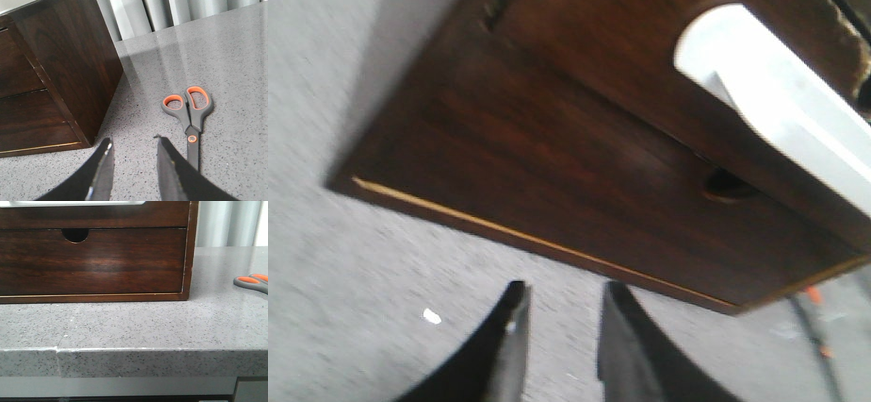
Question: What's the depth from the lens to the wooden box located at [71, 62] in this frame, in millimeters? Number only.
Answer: 298

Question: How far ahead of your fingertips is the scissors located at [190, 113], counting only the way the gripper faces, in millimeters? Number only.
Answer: 171

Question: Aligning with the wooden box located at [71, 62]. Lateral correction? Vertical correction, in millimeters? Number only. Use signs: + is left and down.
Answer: +90, -11

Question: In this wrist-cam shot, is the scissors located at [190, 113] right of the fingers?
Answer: Yes.

